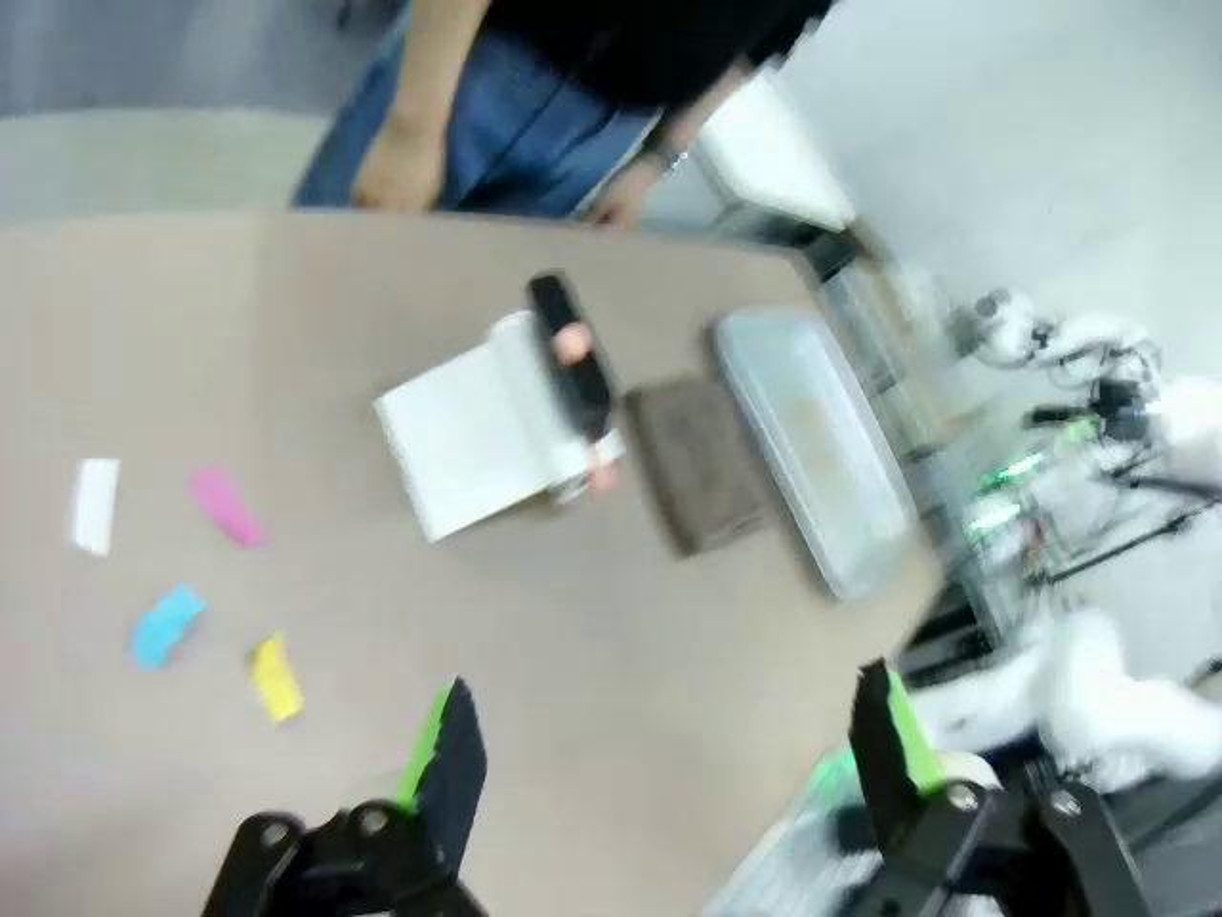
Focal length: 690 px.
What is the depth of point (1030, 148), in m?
2.82
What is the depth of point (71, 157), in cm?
100.4
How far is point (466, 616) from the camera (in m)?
0.43
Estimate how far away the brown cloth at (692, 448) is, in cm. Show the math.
True size ≈ 16.7 cm
Endpoints: (670, 381), (724, 542)
Size in pixels = sqrt((724 - 670)^2 + (542 - 381)^2) = 170 px
Distance = focal length * true size / size in pixels = 690 * 16.7 / 170 = 67.8 cm
